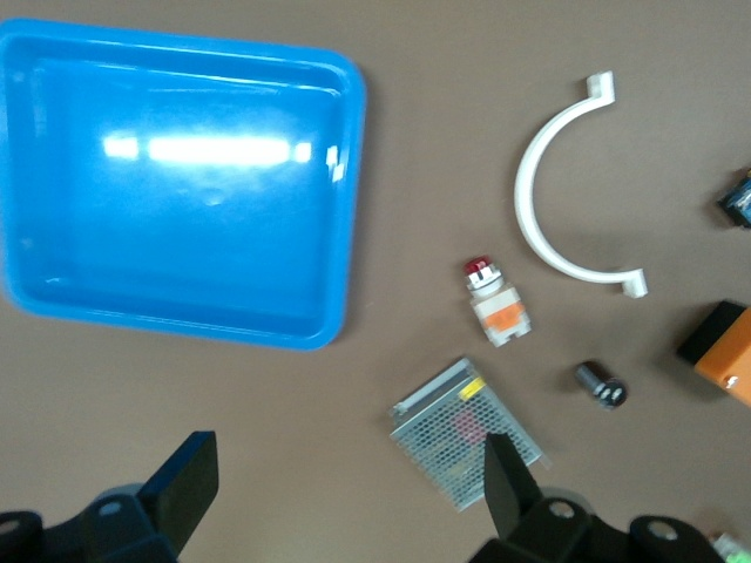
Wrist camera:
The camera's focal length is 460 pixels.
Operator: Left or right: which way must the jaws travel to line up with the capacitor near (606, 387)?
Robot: Right, no doubt.
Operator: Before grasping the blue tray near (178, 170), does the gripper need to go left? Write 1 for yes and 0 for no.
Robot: 1
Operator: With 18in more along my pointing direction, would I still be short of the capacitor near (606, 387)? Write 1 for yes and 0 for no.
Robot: 0
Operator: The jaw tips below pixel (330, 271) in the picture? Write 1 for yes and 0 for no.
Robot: 1.
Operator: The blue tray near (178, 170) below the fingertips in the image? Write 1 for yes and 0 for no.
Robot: 0.
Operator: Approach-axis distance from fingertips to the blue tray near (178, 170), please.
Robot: Close to 27.8cm.
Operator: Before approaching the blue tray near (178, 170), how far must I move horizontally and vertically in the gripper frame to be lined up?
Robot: It's 18.0cm to the left and 14.8cm up in the gripper's frame.
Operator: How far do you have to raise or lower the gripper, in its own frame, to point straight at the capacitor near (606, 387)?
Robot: The TCP, moving up or down in the gripper's own frame to center on the capacitor near (606, 387), needs to go 4.9cm down.
